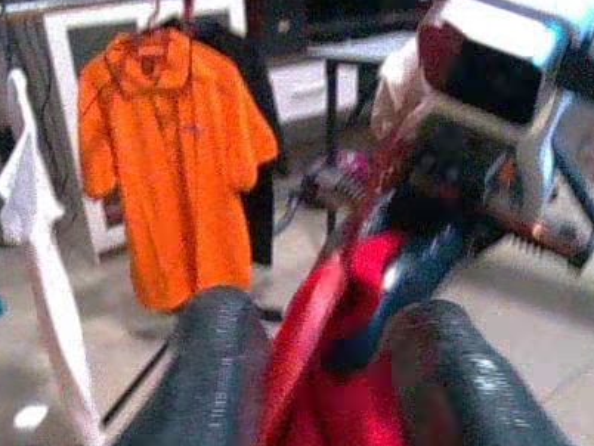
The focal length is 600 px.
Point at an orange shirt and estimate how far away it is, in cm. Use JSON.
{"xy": [176, 136], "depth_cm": 128.8}
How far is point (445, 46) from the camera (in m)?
0.19
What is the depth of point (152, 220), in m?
1.36
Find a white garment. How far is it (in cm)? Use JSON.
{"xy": [31, 208], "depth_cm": 95.4}
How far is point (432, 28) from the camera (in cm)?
19.0
